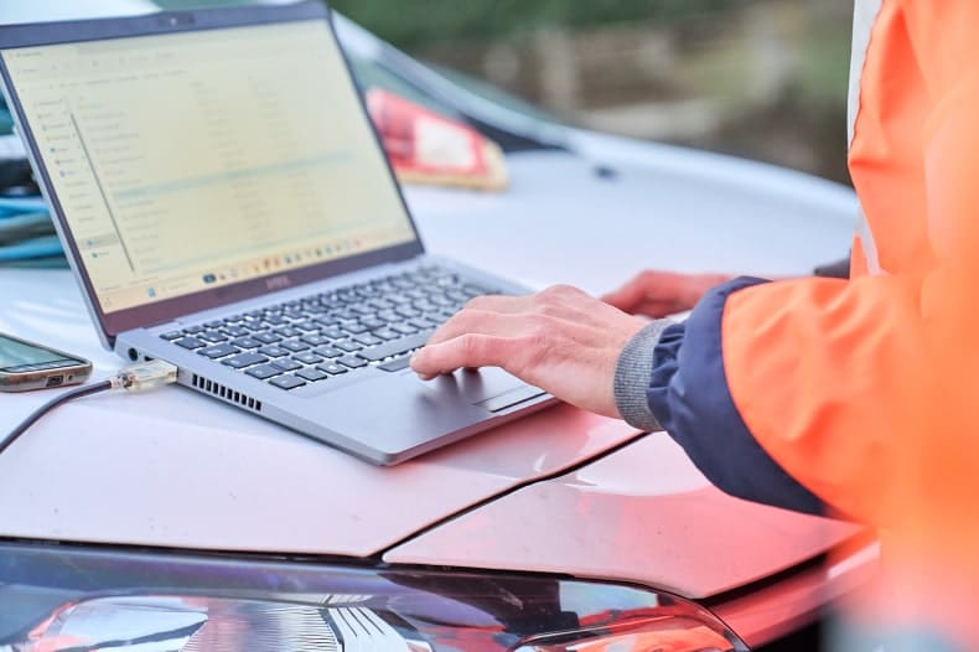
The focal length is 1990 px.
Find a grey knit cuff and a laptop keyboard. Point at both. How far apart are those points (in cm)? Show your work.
Grey knit cuff: pixel (638, 377), depth: about 126.7 cm
Laptop keyboard: pixel (333, 329), depth: about 150.3 cm
Difference in the image plane: about 21.5 cm
Depth difference = 150.3 - 126.7 = 23.6 cm
Straight-line distance = sqrt(difference in the image plane^2 + depth difference^2) = sqrt(21.5^2 + 23.6^2) = 31.9 cm
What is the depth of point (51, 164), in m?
1.470
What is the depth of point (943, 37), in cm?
119.6
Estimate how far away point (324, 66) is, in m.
1.728
